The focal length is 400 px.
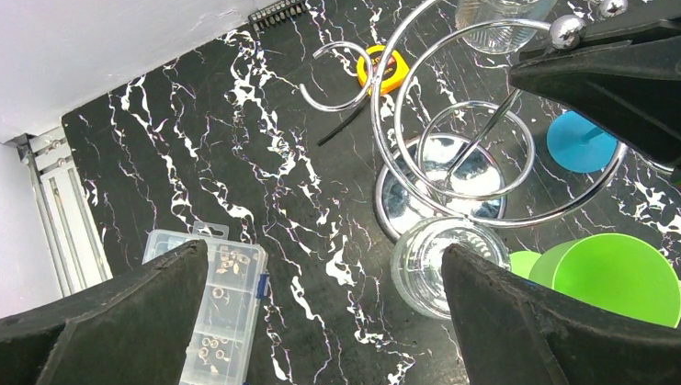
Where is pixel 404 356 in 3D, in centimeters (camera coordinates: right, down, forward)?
(7.0, 17.9, 43.0)

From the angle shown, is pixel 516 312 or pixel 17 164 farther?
pixel 17 164

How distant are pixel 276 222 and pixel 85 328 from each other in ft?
1.31

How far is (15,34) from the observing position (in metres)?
0.41

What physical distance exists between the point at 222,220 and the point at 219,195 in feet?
0.11

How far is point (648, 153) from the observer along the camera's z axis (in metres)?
0.18

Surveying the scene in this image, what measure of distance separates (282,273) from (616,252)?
12.65 inches

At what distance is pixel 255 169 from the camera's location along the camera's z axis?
48.9 centimetres

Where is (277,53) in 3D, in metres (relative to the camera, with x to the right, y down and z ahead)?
(-0.083, -0.180, 0.519)

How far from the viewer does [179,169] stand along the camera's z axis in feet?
1.63

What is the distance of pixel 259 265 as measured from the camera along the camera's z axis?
0.42 meters

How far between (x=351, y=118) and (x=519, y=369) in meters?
0.42

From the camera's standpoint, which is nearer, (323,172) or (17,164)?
(323,172)

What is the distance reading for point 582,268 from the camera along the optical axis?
33.0 centimetres

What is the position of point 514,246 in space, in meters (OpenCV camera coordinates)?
(0.193, 0.060, 0.444)

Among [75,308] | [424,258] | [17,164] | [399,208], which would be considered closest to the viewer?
[75,308]

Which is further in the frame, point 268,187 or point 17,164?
point 17,164

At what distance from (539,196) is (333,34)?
12.59 inches

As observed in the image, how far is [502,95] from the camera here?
481 mm

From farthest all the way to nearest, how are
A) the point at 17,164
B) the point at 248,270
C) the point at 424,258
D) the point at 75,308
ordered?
1. the point at 17,164
2. the point at 248,270
3. the point at 424,258
4. the point at 75,308

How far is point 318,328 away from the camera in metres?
0.44

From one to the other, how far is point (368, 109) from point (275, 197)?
156 mm

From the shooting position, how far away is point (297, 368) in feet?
1.43
